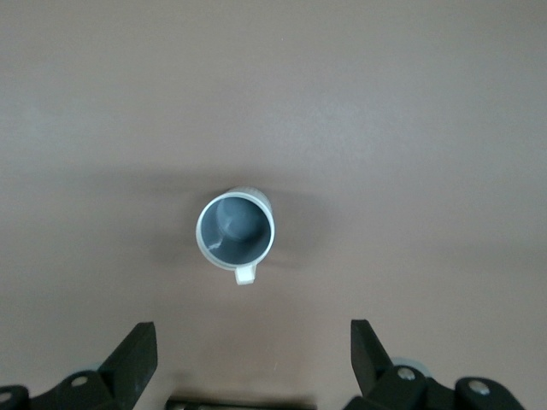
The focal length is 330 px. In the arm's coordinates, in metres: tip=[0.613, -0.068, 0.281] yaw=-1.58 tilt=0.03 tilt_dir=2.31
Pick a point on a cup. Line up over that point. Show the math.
Cup: pixel (234, 228)
Going straight down, the gripper lands at: (267, 237)
Gap right in the image ≈ -0.046 m
Gap up in the image ≈ -0.005 m, after correcting for the viewing angle (in raw pixels, the point is above the landing spot)
Image right, in the arm's axes = (cos(yaw), sin(yaw)) = (cos(-1.58), sin(-1.58)) = (-0.009, -1.000)
Image up, in the arm's axes = (-sin(yaw), cos(yaw)) = (1.000, -0.009)
Move = gap right * image right + gap up * image up = -0.046 * (-0.009, -1.000) + (-0.005) * (1.000, -0.009) = (-0.005, 0.046) m
New position = tip + move = (0.613, -0.068) + (-0.005, 0.046) = (0.608, -0.022) m
Distance to move = sqrt((-0.005)^2 + 0.046^2) = 0.046 m
Lined up already (within 0.02 m)? 0.046 >= 0.02, so no
